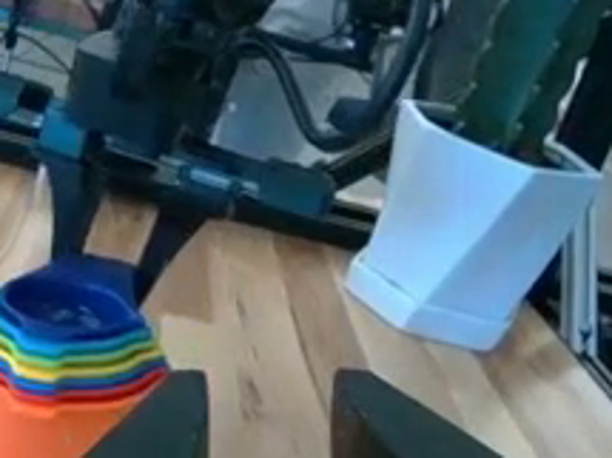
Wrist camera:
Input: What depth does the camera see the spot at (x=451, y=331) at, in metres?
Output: 0.657 m
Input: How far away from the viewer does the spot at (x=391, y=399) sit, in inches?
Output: 3.9 in
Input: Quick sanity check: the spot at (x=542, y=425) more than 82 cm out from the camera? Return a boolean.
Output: False
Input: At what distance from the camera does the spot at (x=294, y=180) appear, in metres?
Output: 0.417 m
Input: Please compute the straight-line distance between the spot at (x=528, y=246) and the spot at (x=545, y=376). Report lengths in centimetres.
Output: 9.5 cm
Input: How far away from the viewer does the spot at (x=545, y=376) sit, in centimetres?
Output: 65.8 cm
